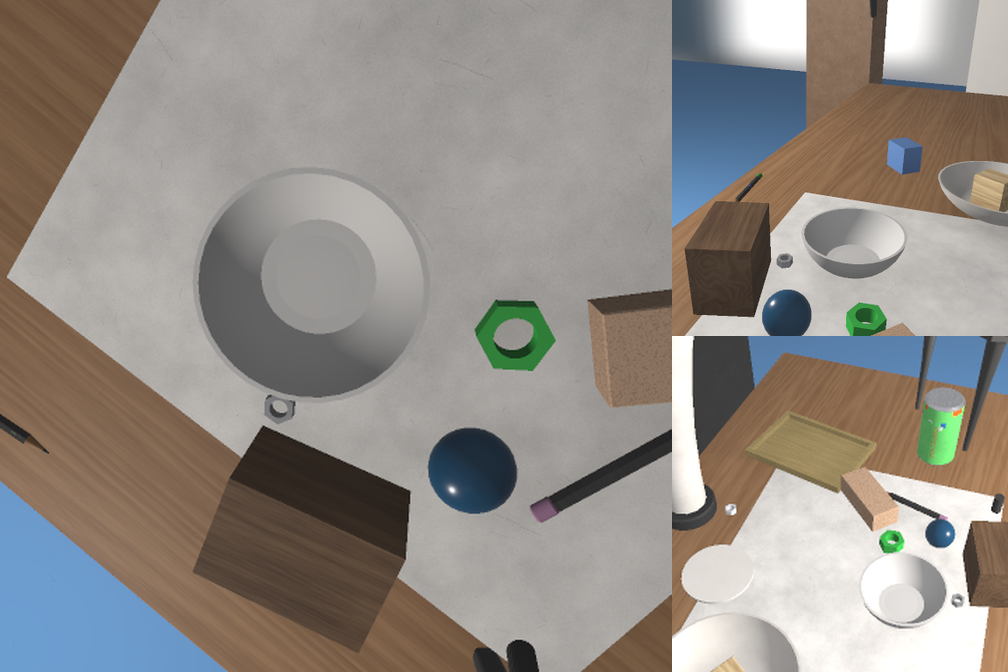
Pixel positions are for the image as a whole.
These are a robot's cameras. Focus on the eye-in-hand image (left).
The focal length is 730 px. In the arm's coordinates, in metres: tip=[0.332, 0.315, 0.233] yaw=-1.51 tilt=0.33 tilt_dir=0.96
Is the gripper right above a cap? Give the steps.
Cap: pixel (521, 657)
Where the gripper would land: (347, 317)
Gap right in the image ≈ 0.106 m
Gap up in the image ≈ -0.182 m
Image right, in the arm's axes = (cos(yaw), sin(yaw)) = (cos(-1.51), sin(-1.51)) = (0.061, -0.998)
Image up, in the arm's axes = (-sin(yaw), cos(yaw)) = (0.998, 0.061)
Move = gap right × image right + gap up × image up = 0.106 × (0.061, -0.998) + (-0.182) × (0.998, 0.061) = (-0.175, -0.117) m
Target = tip + move = (0.332, 0.315) + (-0.175, -0.117) = (0.157, 0.198) m
Distance to move = √((-0.175)² + (-0.117)²) = 0.211 m
Lined up (within 0.02 m)? 0.211 ≥ 0.02, so no
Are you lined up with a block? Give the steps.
Block: pixel (308, 538)
Where the gripper would land: (347, 317)
Gap right in the image ≈ -0.006 m
Gap up in the image ≈ -0.095 m
Image right, in the arm's axes = (cos(yaw), sin(yaw)) = (cos(-1.51), sin(-1.51)) = (0.061, -0.998)
Image up, in the arm's axes = (-sin(yaw), cos(yaw)) = (0.998, 0.061)
Move = gap right × image right + gap up × image up = -0.006 × (0.061, -0.998) + (-0.095) × (0.998, 0.061) = (-0.095, 0.000) m
Target = tip + move = (0.332, 0.315) + (-0.095, 0.000) = (0.237, 0.315) m
Distance to move = √((-0.095)² + 0.000²) = 0.095 m
Lined up (within 0.02 m)? 0.095 ≥ 0.02, so no
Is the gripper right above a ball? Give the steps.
Ball: pixel (472, 470)
Where the gripper would land: (347, 317)
Gap right in the image ≈ 0.069 m
Gap up in the image ≈ -0.064 m
Image right, in the arm's axes = (cos(yaw), sin(yaw)) = (cos(-1.51), sin(-1.51)) = (0.061, -0.998)
Image up, in the arm's axes = (-sin(yaw), cos(yaw)) = (0.998, 0.061)
Move = gap right × image right + gap up × image up = 0.069 × (0.061, -0.998) + (-0.064) × (0.998, 0.061) = (-0.060, -0.073) m
Target = tip + move = (0.332, 0.315) + (-0.060, -0.073) = (0.272, 0.242) m
Distance to move = √((-0.060)² + (-0.073)²) = 0.094 m
Lined up (within 0.02 m)? 0.094 ≥ 0.02, so no
